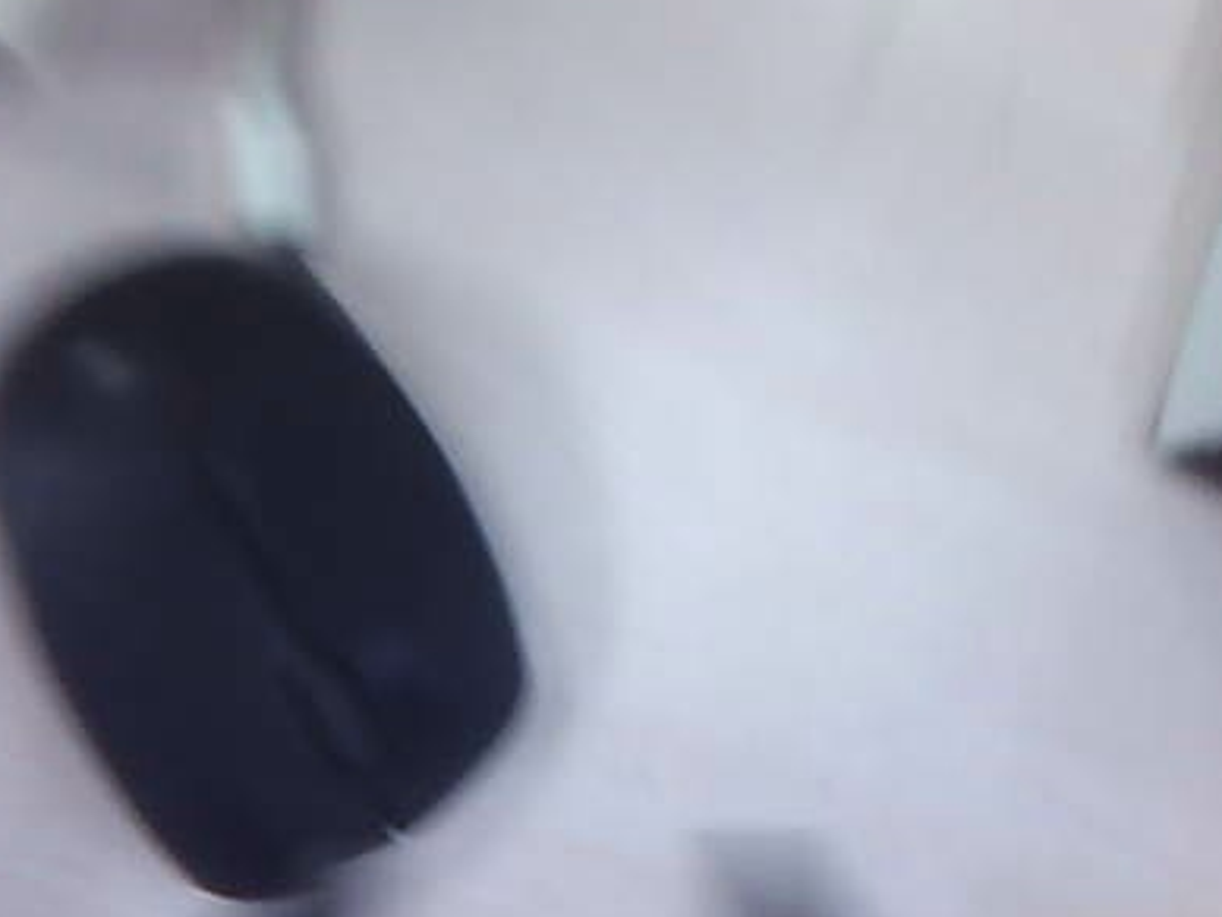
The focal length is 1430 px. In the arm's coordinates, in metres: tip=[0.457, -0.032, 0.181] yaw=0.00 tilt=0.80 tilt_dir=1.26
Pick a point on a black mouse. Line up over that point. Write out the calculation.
Black mouse: pixel (256, 565)
Spot straight below the gripper: (373, 734)
Offset right in the image ~ -0.018 m
Offset up in the image ~ 0.023 m
Image right, in the arm's axes = (cos(yaw), sin(yaw)) = (cos(0.00), sin(0.00)) = (1.000, 0.000)
Image up, in the arm's axes = (-sin(yaw), cos(yaw)) = (0.000, 1.000)
Move = offset right * image right + offset up * image up = -0.018 * (1.000, 0.000) + 0.023 * (0.000, 1.000) = (-0.018, 0.023) m
Goal = tip + move = (0.457, -0.032) + (-0.018, 0.023) = (0.439, -0.009) m
Distance to move = sqrt((-0.018)**2 + 0.023**2) = 0.029 m
Lined up before moving (within 0.02 m)? 0.029 >= 0.02, so no
